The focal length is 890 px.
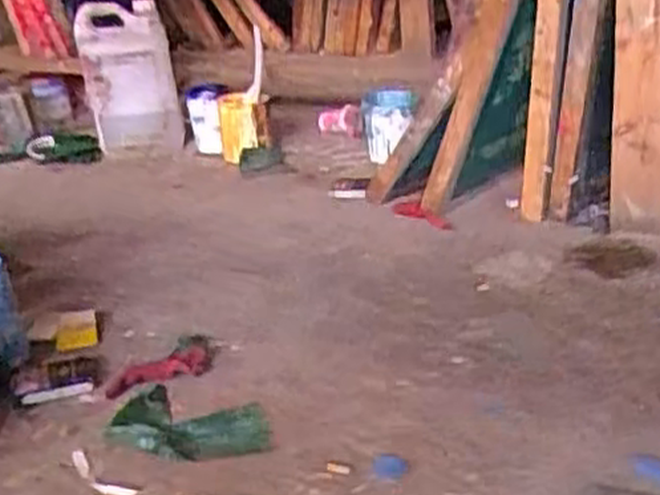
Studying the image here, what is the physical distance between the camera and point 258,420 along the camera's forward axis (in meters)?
1.013

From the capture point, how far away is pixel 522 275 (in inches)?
50.68

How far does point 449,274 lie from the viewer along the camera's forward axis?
1.335 meters

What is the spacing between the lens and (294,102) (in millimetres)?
2308

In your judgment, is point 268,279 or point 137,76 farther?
point 137,76

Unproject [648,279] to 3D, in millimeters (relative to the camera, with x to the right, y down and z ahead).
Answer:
(454, 43, 1227)

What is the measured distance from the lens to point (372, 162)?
75.93 inches

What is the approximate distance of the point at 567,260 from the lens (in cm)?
129.6

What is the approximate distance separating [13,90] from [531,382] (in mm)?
1723

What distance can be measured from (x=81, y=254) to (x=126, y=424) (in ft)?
1.975

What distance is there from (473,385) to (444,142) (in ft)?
2.042

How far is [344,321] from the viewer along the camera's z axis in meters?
1.242

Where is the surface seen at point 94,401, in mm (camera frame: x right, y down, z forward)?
(-271, 182, 1092)

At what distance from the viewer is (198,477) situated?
0.918 meters

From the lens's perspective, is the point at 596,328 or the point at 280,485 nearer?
the point at 280,485

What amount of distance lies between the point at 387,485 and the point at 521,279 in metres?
0.504

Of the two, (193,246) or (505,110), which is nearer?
(193,246)

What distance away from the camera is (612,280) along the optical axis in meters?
1.244

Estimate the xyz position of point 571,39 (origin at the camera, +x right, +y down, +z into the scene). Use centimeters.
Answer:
(38.2, -33.1, 140.0)

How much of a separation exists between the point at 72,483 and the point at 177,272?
572 mm

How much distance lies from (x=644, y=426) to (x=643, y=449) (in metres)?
0.045

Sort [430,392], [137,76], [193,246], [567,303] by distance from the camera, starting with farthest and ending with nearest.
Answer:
[137,76]
[193,246]
[567,303]
[430,392]

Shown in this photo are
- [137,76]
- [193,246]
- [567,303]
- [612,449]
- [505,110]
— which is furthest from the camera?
[137,76]
